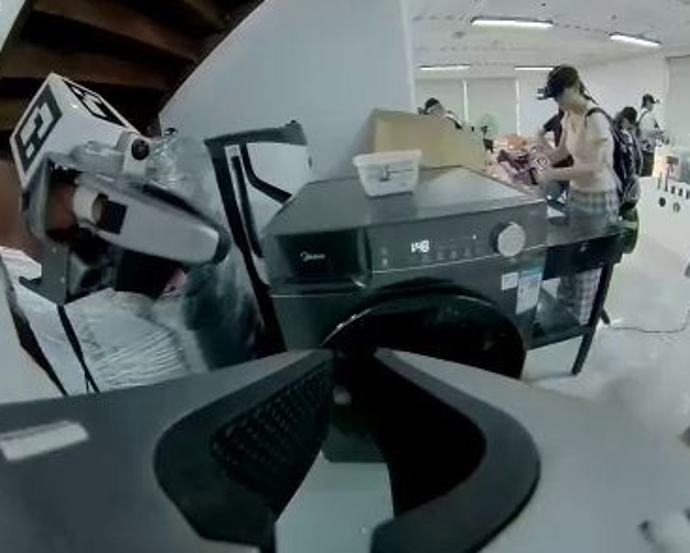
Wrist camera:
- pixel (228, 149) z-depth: 48.7in.
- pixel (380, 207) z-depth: 23.5in.
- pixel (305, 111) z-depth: 64.1in.
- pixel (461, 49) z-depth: 153.2in.
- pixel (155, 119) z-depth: 62.4in.
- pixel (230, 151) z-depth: 48.9in.
